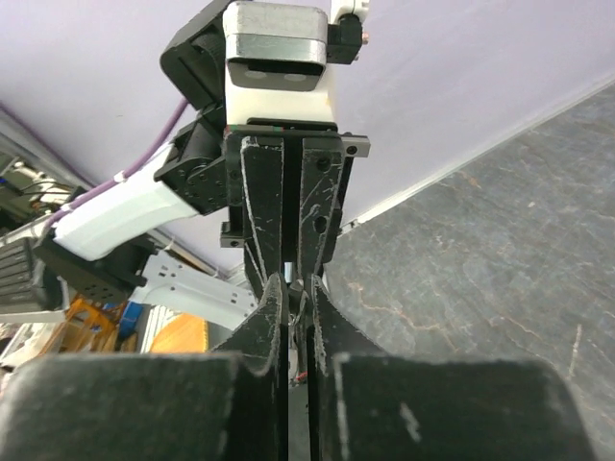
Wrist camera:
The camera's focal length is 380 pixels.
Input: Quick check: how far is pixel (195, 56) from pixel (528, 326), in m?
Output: roughly 0.500 m
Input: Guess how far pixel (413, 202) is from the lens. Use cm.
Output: roughly 73.1 cm
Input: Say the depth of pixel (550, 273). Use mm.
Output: roughly 508 mm
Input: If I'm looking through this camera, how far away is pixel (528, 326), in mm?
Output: roughly 488 mm
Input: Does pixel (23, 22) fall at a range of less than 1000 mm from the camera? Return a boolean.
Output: true
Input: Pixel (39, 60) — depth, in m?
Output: roughly 0.584 m
